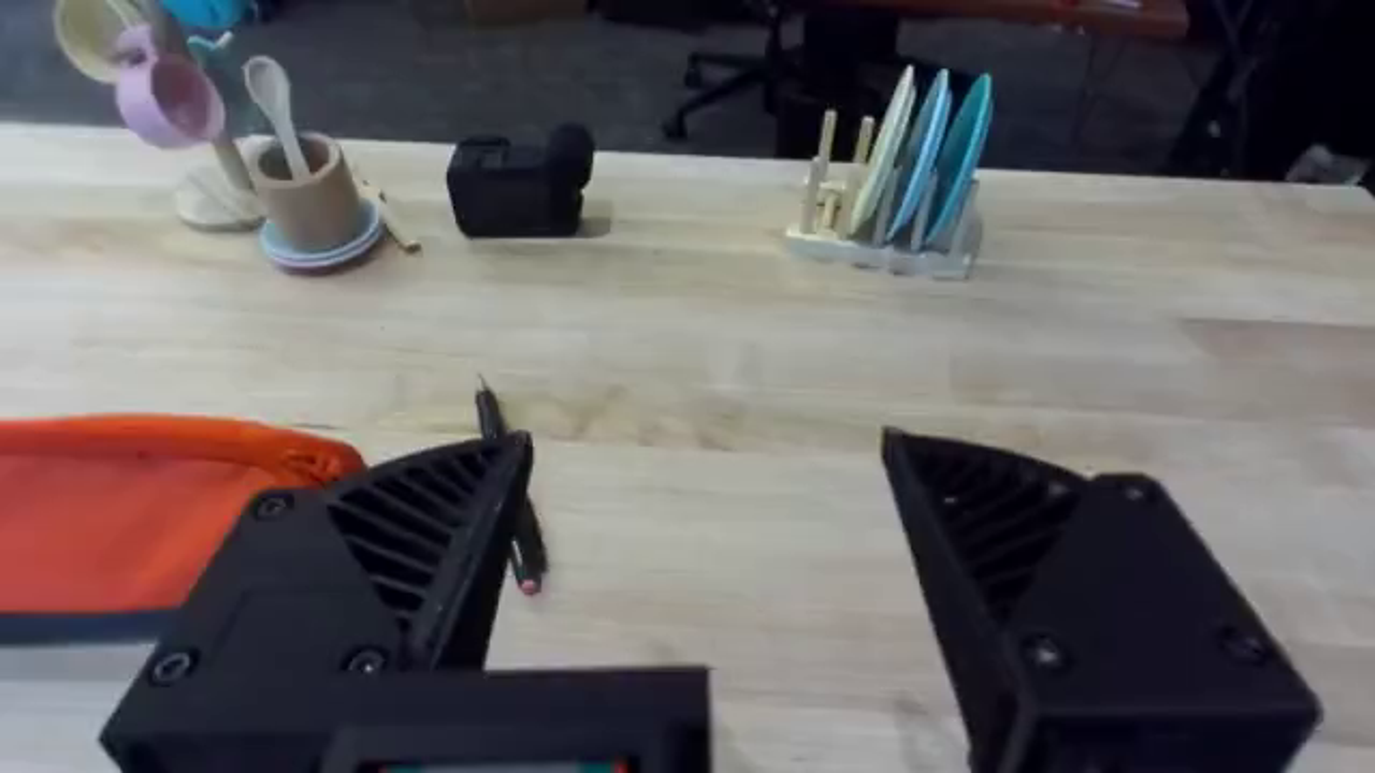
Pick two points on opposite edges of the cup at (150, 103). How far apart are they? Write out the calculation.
Actual span ≈ 5.8 cm
Edge pixels: (128, 126), (192, 62)
Apparent span = √((192 − 128)² + (126 − 62)²) = 91 px
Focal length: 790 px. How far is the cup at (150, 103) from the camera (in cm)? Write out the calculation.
Distance from the camera = focal length × actual span ÷ apparent span = 790 × 5.8 ÷ 91 = 50.4 cm
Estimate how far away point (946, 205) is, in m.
0.487
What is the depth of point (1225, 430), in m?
0.446
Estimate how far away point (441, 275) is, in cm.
53.7
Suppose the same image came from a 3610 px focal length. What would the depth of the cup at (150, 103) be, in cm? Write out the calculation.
Distance from the camera = focal length × actual span ÷ apparent span = 3610 × 5.8 ÷ 91 = 230.1 cm
